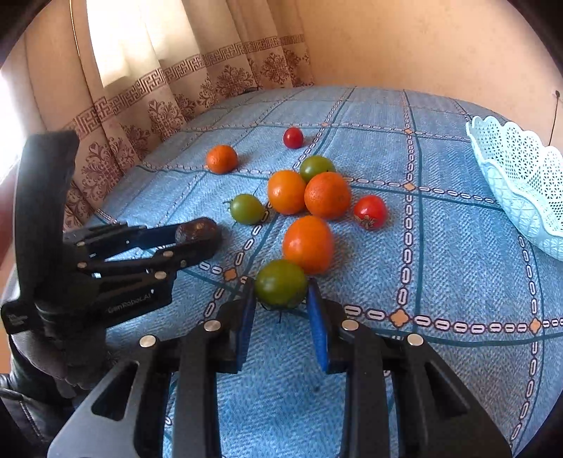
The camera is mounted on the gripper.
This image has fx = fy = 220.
### Out of the green tomato at [280, 283] and the orange at [308, 244], which one is the farther away?
the orange

### Please identify which of the spot at pixel [208, 133] and the spot at pixel [233, 87] is nearest the camera.
the spot at pixel [208, 133]

### In the actual world, the green tomato at [280, 283] is how far from the orange at [308, 244]? No need to be exact. Don't use digits.
thirty-five millimetres

### What's the length of the vector from the spot at pixel [173, 253] to the spot at pixel [208, 133]? No need to be exact. Don't use digits.
three hundred twenty-four millimetres

